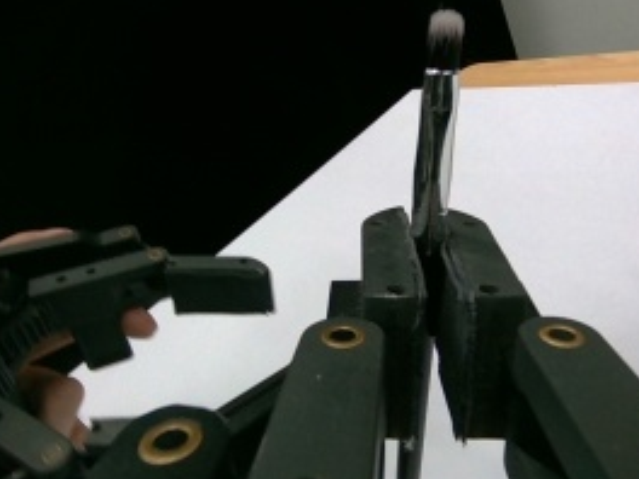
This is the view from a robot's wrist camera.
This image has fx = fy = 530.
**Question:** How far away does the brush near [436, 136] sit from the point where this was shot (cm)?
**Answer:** 9.2 centimeters

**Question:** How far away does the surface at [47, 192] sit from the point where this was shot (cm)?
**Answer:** 111.8 centimeters

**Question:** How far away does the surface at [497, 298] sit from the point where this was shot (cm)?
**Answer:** 7.6 centimeters

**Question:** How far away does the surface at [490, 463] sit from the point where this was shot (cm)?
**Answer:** 23.5 centimeters

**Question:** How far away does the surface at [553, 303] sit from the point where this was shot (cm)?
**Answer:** 28.3 centimeters

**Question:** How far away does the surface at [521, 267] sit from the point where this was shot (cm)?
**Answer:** 31.8 centimeters

